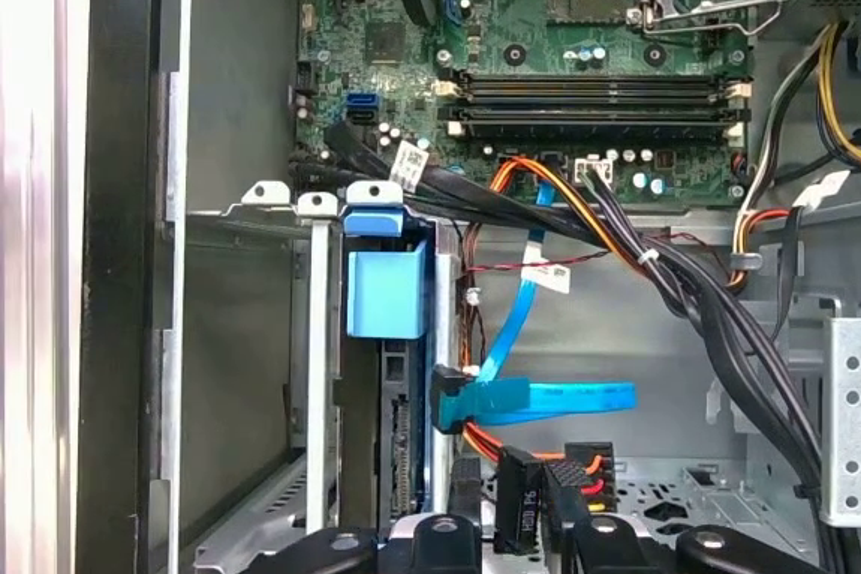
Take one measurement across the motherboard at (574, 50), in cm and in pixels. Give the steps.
Real size: about 24.6 cm
Opposite edges: (298, 50), (749, 50)
Apparent size = 749 - 298 = 451 px
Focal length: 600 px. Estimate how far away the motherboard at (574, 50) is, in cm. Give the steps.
Distance = focal length * real size / apparent size = 600 * 24.6 / 451 = 32.7 cm
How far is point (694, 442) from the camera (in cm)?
33.3
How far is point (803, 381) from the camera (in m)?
0.321
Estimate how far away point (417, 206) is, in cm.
26.3
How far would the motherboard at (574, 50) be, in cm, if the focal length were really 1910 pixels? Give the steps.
Distance = focal length * real size / apparent size = 1910 * 24.6 / 451 = 104.2 cm
